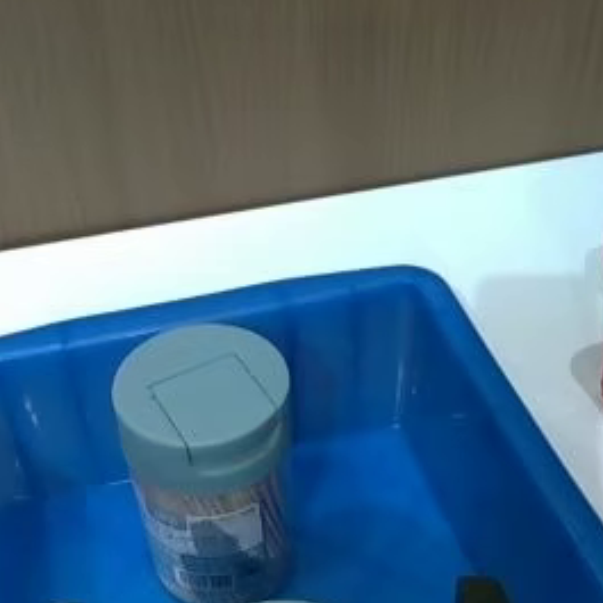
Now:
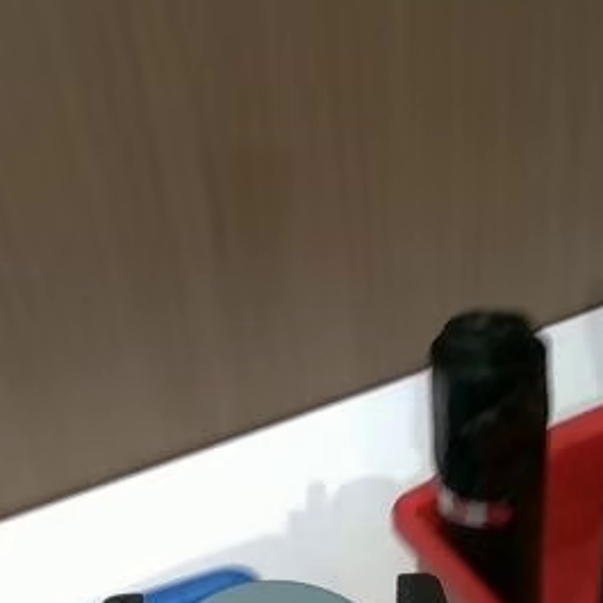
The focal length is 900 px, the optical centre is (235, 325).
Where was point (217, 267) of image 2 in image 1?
out of view
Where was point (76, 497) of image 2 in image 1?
[215, 221]
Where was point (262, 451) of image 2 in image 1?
[429, 204]
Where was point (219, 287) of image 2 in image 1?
out of view
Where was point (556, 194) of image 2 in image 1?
out of view
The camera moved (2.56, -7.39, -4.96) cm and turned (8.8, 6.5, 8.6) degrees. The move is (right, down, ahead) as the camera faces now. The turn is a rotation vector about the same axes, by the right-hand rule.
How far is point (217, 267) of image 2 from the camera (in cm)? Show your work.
Match in image 1: out of view, so can't triangulate
Depth: about 47.9 cm
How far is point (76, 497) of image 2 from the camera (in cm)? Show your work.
Match in image 1: (215, 221)
Lens distortion: small
With the camera's turn undone = (215, 221) rotated by (-8.8, -6.5, -8.6) degrees = (108, 371)
Parallax in y = 371 - 497 = -126 px
Pixels from centre = 371 - 325 = 46 px
Depth = (focal length * move down - pixels from centre * move ahead) / parallax = (900 * (-7.39) - 46 * (-4.96)) / (-126) = (-6651 - (-228.16)) / (-126) = -6422.84 / (-126) = 51.0 cm
